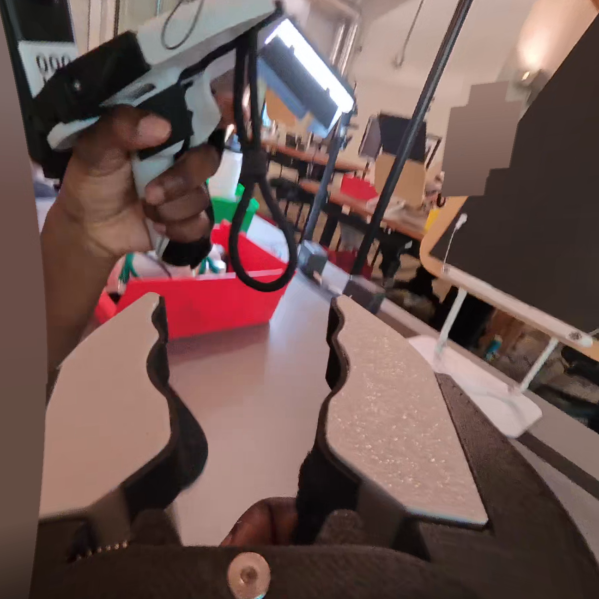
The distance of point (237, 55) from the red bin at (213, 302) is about 14.1 inches.
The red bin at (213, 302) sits 19.8 inches from the camera.
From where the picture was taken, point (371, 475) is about 2.7 inches away.
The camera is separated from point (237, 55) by 6.9 inches.
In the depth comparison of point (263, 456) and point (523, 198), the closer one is point (263, 456).
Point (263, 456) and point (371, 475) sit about 13.2 inches from each other.
